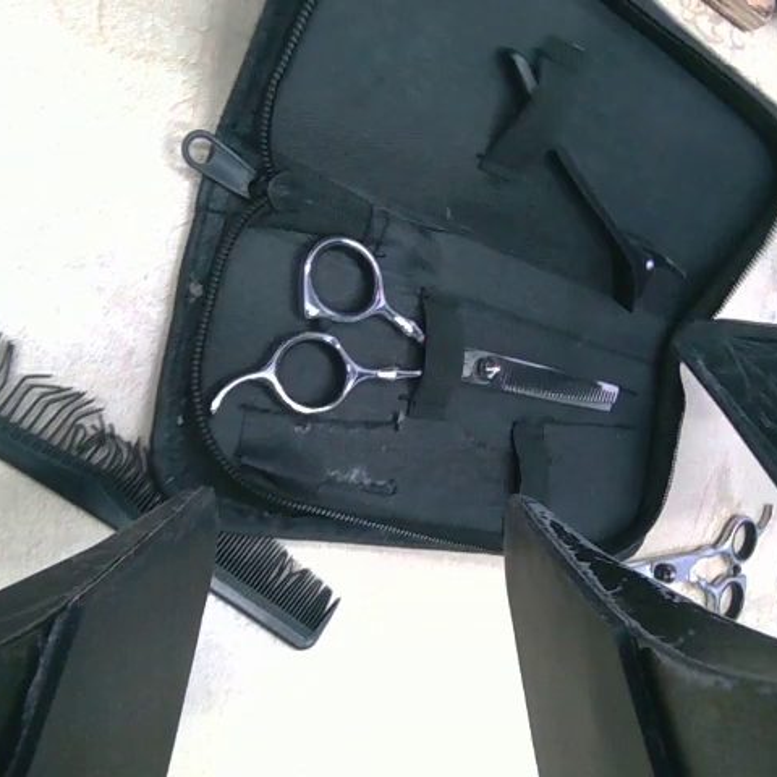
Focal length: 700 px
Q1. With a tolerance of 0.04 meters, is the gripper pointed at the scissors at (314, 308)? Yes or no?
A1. Yes

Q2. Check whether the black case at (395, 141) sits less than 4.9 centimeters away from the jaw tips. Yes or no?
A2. No

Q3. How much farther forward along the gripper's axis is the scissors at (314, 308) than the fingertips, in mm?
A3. About 74 millimeters

